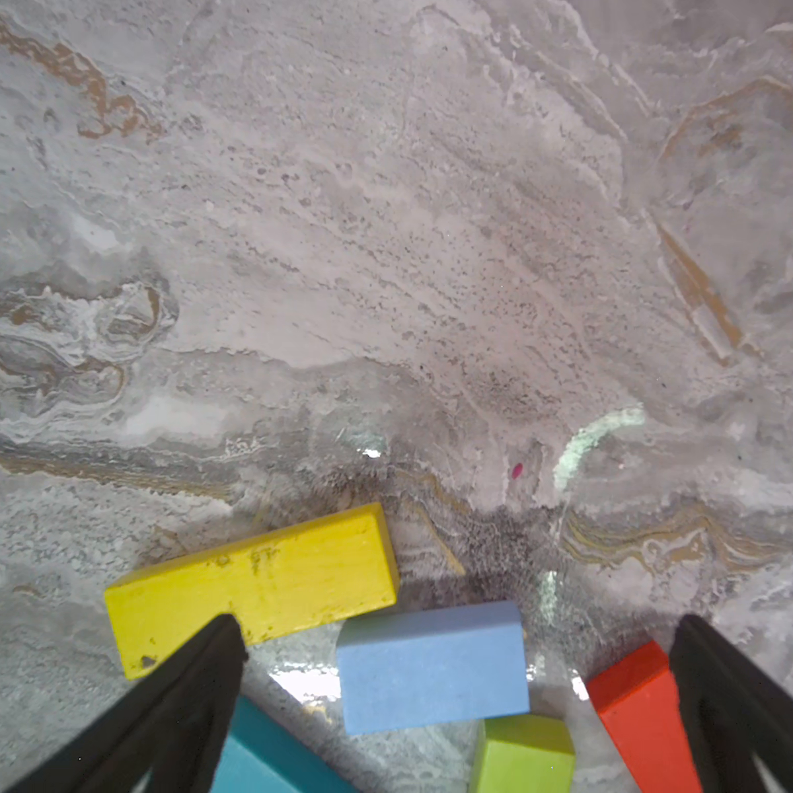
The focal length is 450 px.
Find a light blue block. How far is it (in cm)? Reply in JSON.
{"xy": [432, 667], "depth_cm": 14.3}
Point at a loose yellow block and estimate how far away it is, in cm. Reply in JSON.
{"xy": [253, 587], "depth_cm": 14.1}
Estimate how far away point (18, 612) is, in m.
0.154
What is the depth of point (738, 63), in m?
0.155
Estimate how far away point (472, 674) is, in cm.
14.4
